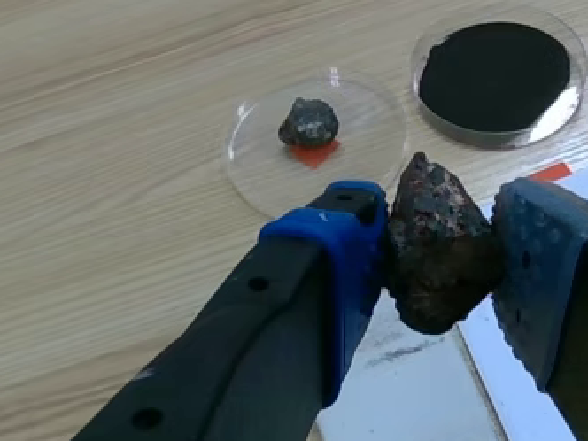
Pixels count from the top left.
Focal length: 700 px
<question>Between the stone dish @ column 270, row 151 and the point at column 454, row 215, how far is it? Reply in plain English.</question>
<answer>Best guess: 0.227 m.</answer>
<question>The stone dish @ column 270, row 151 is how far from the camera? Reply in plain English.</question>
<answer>It's about 0.351 m away.</answer>
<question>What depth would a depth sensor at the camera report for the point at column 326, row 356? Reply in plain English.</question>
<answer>It's 0.121 m away.</answer>
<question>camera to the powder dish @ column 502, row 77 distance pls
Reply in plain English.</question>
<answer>0.340 m, roughly.</answer>
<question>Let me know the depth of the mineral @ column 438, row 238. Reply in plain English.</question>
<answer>Depth: 0.127 m.</answer>
